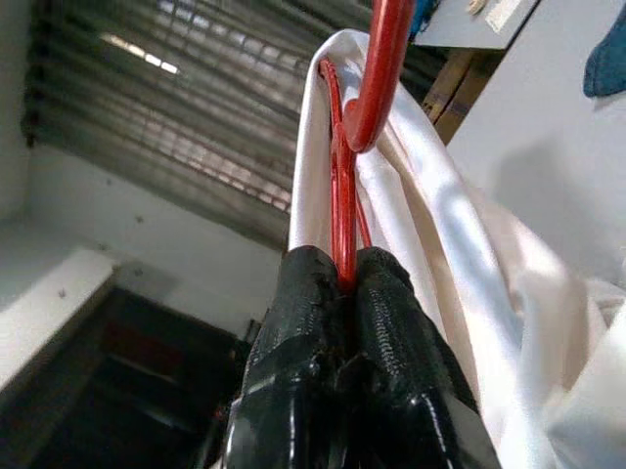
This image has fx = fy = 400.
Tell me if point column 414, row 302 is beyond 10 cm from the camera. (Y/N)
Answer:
N
